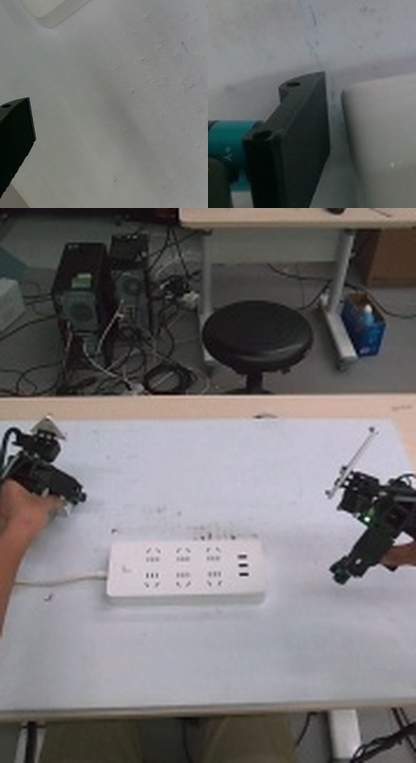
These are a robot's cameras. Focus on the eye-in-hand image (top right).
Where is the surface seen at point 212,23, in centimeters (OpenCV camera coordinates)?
(-2.8, -2.4, 11.8)

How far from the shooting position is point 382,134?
0.259 feet

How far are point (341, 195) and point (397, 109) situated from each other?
0.128 ft

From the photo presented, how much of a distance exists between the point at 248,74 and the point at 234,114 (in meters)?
0.01

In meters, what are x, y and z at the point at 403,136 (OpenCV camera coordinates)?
(0.019, 0.007, 0.078)

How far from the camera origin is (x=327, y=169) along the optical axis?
0.357 ft

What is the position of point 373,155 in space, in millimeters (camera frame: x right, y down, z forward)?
(13, 11, 79)

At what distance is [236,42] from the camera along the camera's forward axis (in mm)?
116

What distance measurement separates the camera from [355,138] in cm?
8.1

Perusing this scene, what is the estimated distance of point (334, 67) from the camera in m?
0.11

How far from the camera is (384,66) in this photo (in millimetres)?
106

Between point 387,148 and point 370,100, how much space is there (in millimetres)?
11

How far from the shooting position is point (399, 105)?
78 millimetres

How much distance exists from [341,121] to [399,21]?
0.109 feet

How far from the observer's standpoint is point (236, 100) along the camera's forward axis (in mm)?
115

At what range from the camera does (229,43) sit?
0.12 metres
